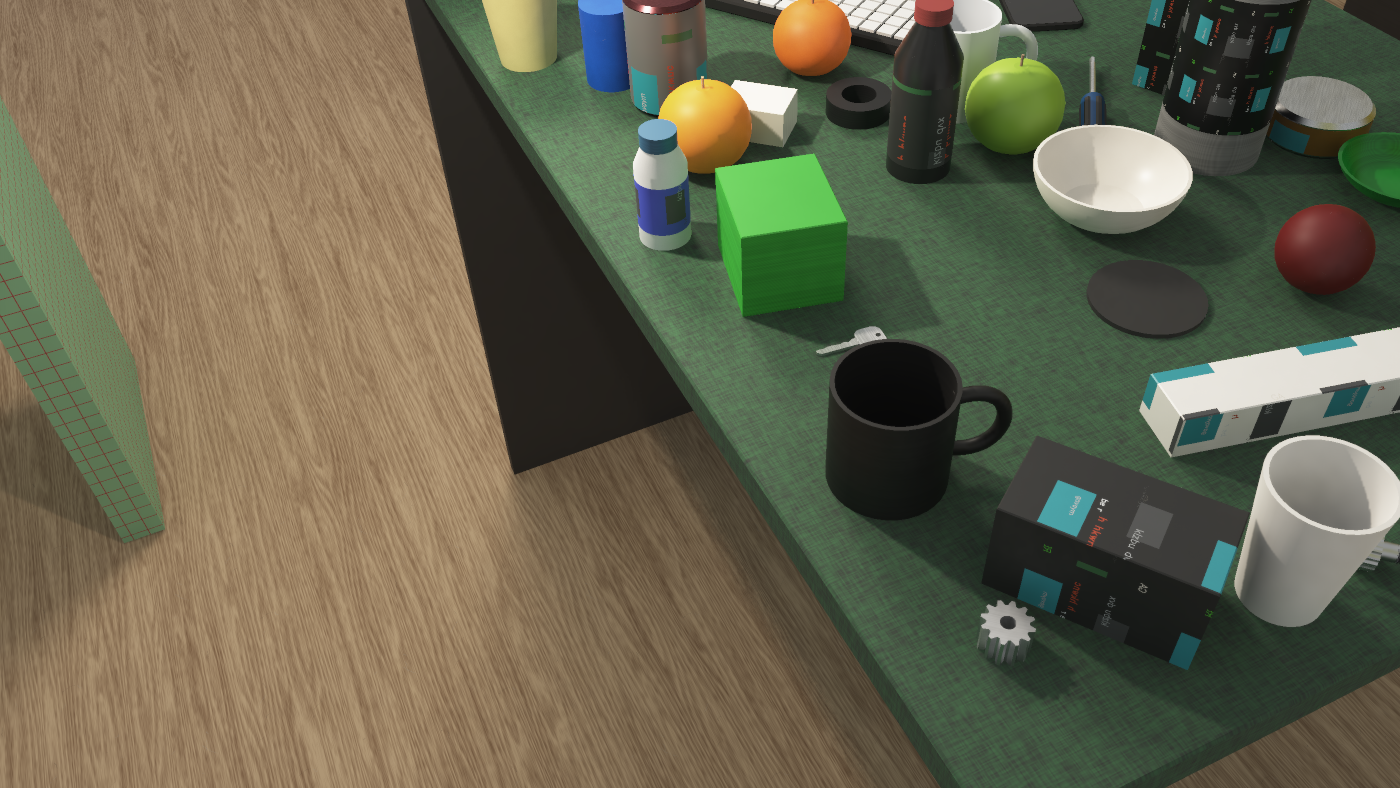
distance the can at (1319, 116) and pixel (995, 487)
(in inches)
approx. 19.6 inches
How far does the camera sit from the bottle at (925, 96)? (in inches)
approx. 38.1 inches
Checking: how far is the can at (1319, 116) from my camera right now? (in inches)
approx. 39.8 inches
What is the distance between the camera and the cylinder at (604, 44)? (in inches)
approx. 44.1 inches
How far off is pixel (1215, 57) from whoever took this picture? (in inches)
approx. 37.4 inches
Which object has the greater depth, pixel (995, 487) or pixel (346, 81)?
pixel (346, 81)
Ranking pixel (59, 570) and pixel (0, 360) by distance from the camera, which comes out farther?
pixel (0, 360)
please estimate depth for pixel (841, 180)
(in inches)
approx. 40.7 inches
